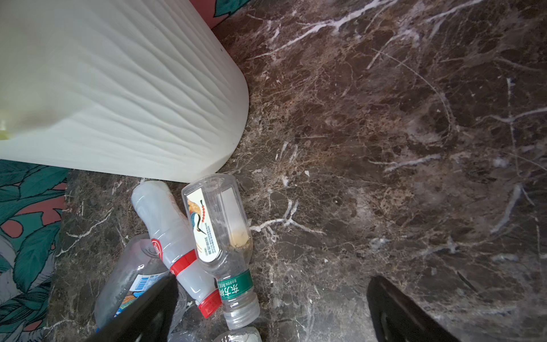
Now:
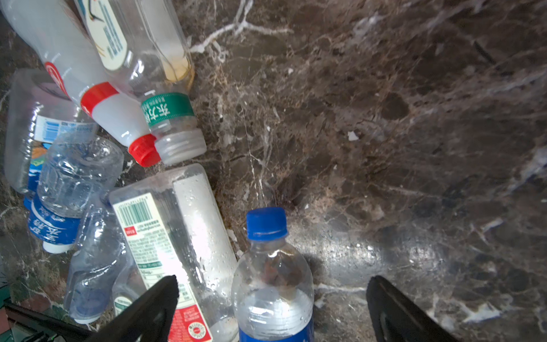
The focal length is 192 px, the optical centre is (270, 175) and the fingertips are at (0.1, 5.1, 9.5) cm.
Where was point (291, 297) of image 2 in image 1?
out of view
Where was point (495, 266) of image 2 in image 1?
out of view
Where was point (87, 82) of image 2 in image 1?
[178, 253]
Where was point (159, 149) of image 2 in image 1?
[227, 318]
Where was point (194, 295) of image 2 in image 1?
out of view
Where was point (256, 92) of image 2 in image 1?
[300, 270]
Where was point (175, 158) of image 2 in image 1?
[238, 326]
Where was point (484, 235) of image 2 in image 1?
out of view
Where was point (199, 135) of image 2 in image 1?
[256, 301]
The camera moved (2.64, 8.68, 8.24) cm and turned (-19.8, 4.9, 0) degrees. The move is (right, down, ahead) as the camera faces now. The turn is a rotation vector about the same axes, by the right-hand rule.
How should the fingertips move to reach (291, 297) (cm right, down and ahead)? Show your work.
Match in image 1: out of view, so can't triangulate
Depth by eye ≈ 12.8 cm
Right of the camera ≈ 1.4 cm
Down from the camera ≈ 7.6 cm
From the fingertips = (right, down, depth) − fingertips = (1.4, 7.6, 12.8) − (0.1, 5.1, 9.5) = (1.3, 2.5, 3.3) cm
Between the fingers? no
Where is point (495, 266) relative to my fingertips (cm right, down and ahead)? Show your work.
Match in image 1: out of view, so can't triangulate
Depth by eye ≈ 11.8 cm
Right of the camera ≈ 13.9 cm
Down from the camera ≈ 5.2 cm
From the fingertips = (right, down, depth) − fingertips = (13.9, 5.2, 11.8) − (0.1, 5.1, 9.5) = (13.8, 0.1, 2.3) cm
Between the fingers? no
